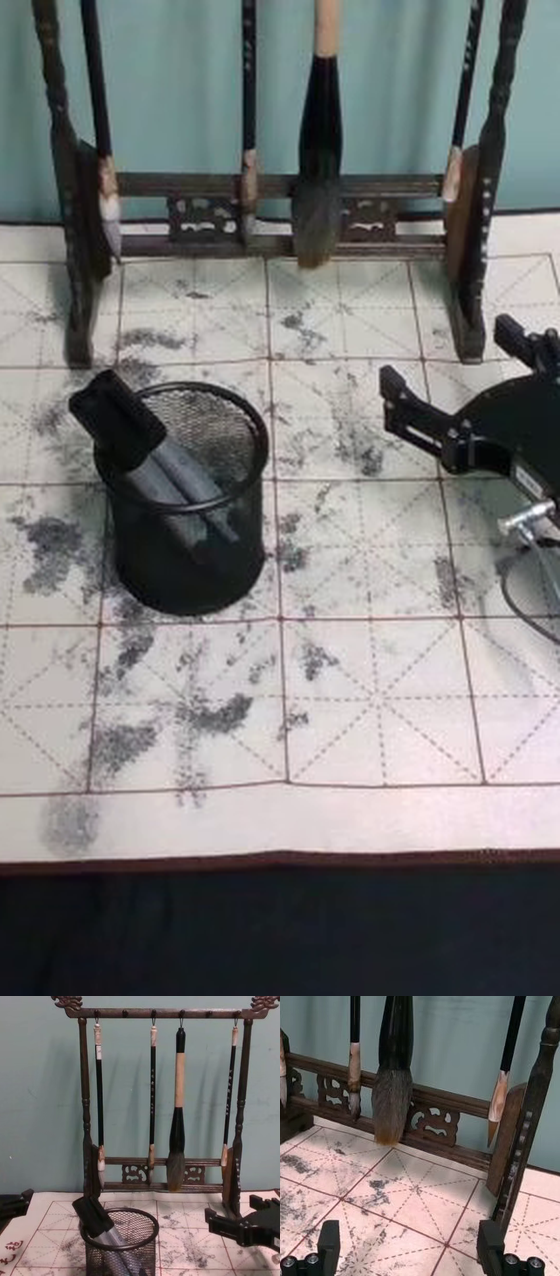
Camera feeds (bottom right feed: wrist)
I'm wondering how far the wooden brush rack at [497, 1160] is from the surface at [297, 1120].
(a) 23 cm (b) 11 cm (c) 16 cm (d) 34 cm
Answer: (a) 23 cm
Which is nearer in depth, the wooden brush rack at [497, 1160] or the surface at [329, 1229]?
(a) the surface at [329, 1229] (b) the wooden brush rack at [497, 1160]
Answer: (a) the surface at [329, 1229]
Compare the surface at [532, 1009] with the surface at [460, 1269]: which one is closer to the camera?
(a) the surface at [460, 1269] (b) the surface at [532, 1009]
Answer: (a) the surface at [460, 1269]
